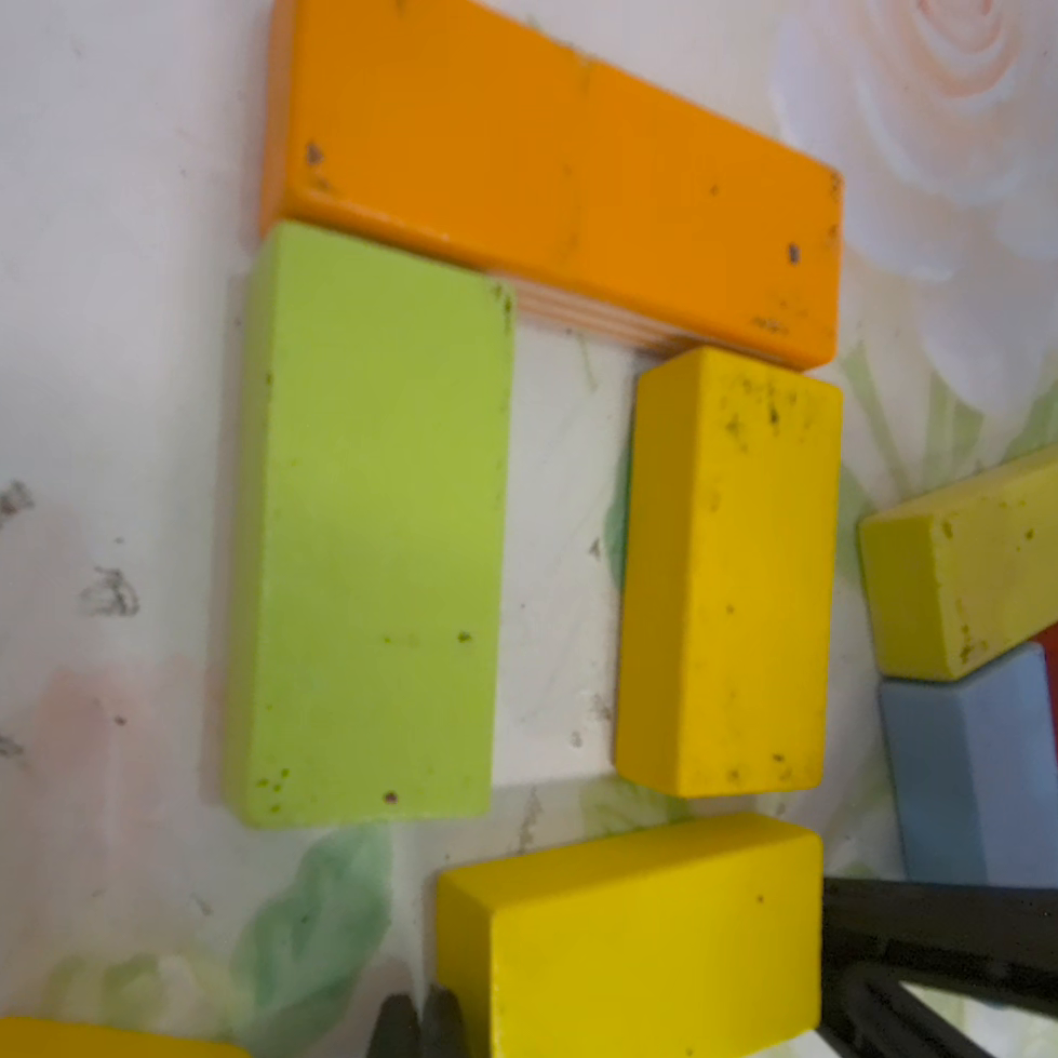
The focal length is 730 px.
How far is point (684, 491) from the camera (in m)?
0.103
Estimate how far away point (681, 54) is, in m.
0.116
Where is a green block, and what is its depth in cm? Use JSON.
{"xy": [380, 334], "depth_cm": 8.1}
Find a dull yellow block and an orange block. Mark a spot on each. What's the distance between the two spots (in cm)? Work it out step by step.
Dull yellow block: pixel (734, 451), depth ≈ 10.4 cm
Orange block: pixel (460, 141), depth ≈ 8.5 cm
Gap across the image ≈ 5.0 cm
Depth gap = 10.4 - 8.5 = 1.9 cm
Total distance = √(gap across the image² + depth gap²) = √(5.0² + 1.9²) = 5.3 cm
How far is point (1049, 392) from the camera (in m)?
0.164
